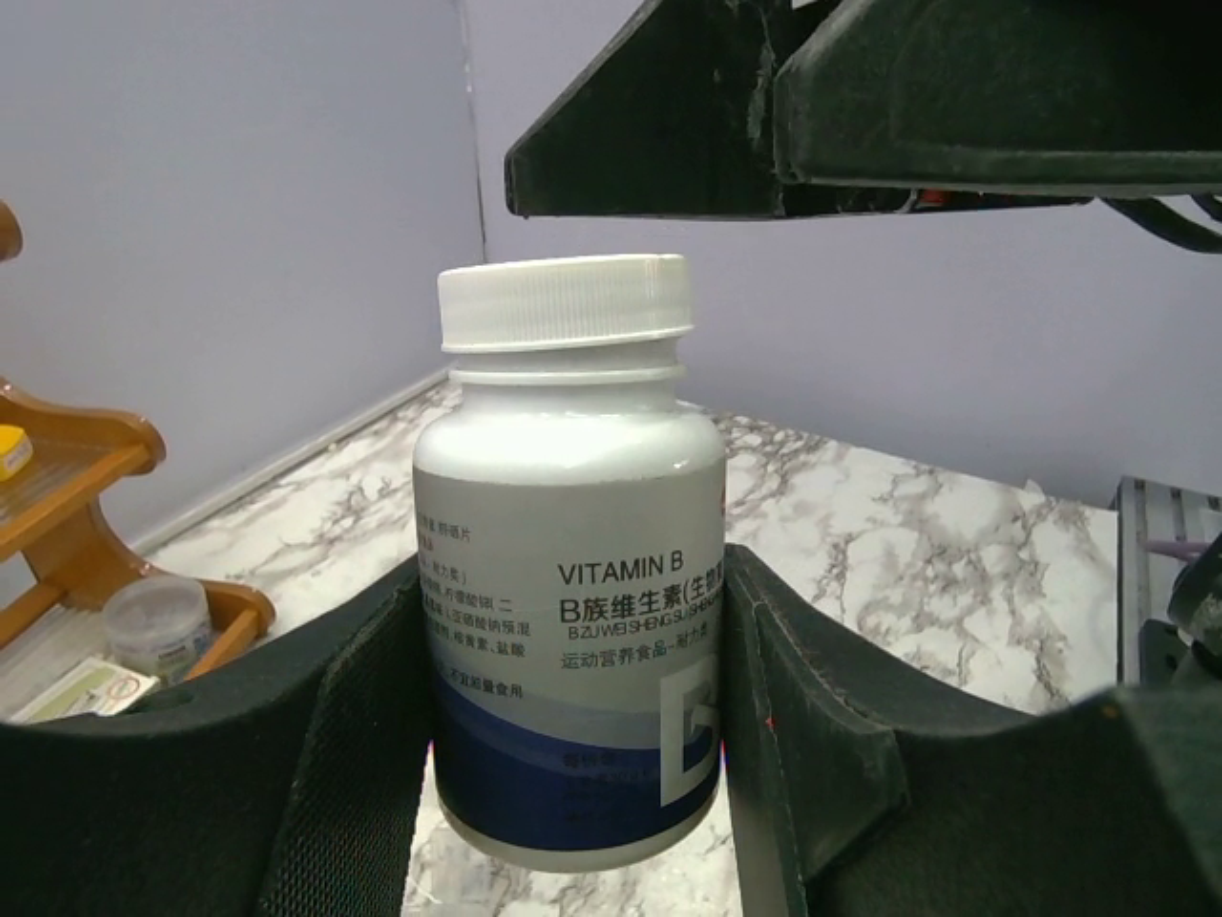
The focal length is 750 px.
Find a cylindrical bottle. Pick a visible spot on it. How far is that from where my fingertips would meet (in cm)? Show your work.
Where the fingertips would meet: pixel (581, 561), depth ≈ 14.9 cm
Cylindrical bottle: pixel (569, 488), depth ≈ 9.8 cm
Forward = object depth − fingertip depth = 9.8 − 14.9 = -5.1 cm
Right of the fingertips ≈ 0.1 cm
Down from the fingertips ≈ -1.6 cm
Distance = √(forward² + right² + down²) = √((-5.1)² + 0.1² + (-1.6)²) = 5.3 cm
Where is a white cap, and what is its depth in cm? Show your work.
Position in the image: (554, 304)
Edges: (441, 312), (689, 294)
Span in the image = √((689 − 441)² + (312 − 294)²) = 249 px
Physical span ≈ 3.5 cm
Distance from the camera = focal length × physical span / span in the image = 750 × 3.5 / 249 = 10.5 cm
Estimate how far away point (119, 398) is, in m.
0.603
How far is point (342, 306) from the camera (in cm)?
78.0
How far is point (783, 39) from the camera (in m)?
0.173
